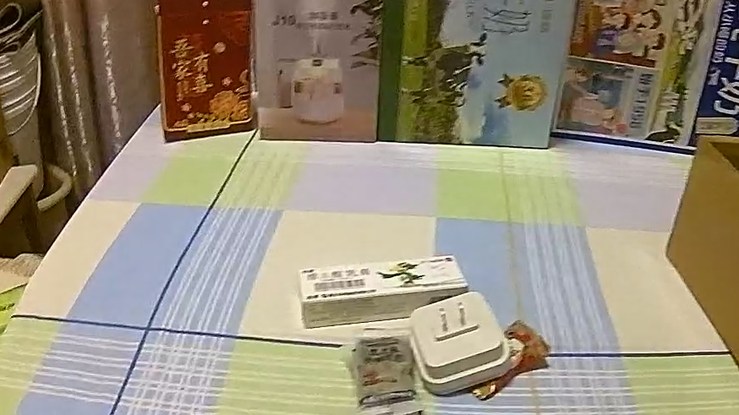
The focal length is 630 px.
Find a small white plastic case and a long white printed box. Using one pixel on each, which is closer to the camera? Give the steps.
Small white plastic case: at (462, 346), depth ≈ 42.0 cm
Long white printed box: at (354, 292), depth ≈ 46.3 cm
Comparison: 42.0 < 46.3
Closer: small white plastic case
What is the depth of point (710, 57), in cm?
68.1
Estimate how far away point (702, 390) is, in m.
0.443
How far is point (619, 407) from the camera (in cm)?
42.7
